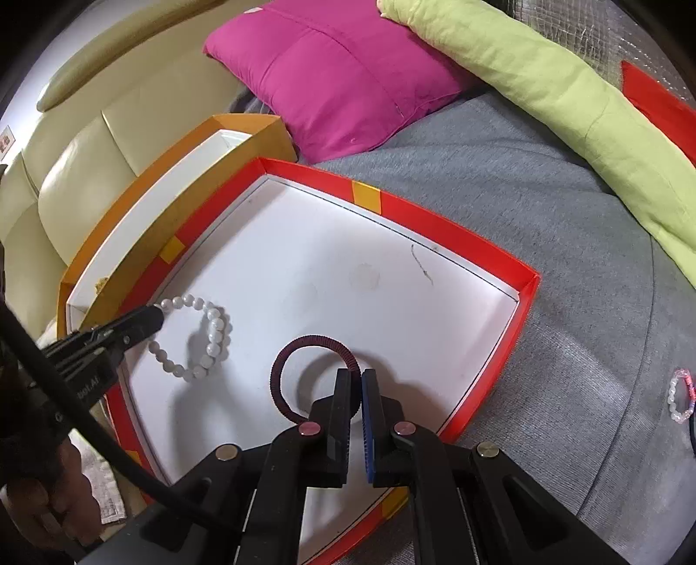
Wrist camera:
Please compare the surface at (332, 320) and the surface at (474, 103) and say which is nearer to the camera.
surface at (332, 320)
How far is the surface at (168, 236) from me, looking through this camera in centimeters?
20.0
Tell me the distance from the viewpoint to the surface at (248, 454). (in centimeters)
7.0
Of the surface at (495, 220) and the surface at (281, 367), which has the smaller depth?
surface at (281, 367)
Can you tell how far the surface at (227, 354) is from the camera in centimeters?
16.3
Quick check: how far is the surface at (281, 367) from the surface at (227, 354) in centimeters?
5.4
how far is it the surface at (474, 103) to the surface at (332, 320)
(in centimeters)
32.0
